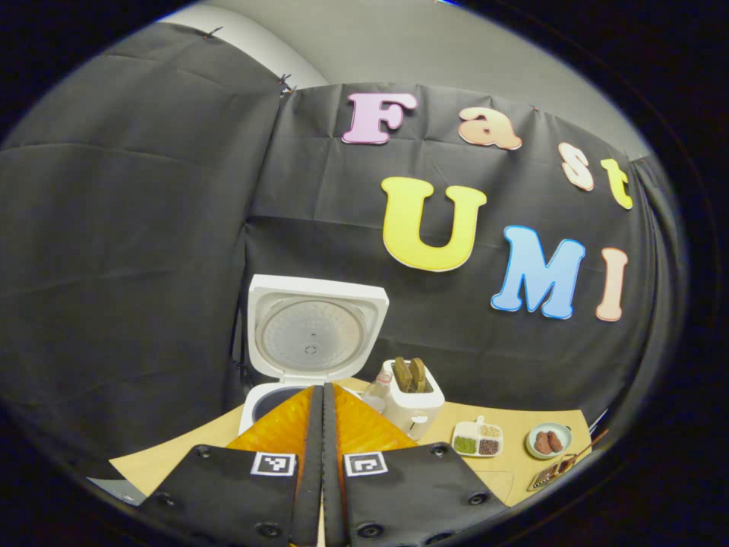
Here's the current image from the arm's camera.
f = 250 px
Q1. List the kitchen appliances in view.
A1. A rice cooker and a toaster.

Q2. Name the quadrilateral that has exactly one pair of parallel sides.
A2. A trapezoid (trapezium in British English).

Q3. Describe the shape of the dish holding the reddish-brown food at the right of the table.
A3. It is a round, shallow bowl.

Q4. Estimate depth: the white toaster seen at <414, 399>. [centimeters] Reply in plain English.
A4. I'd estimate 47.9 cm.

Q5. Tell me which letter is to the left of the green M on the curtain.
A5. The M is blue; the letter U is to its left.

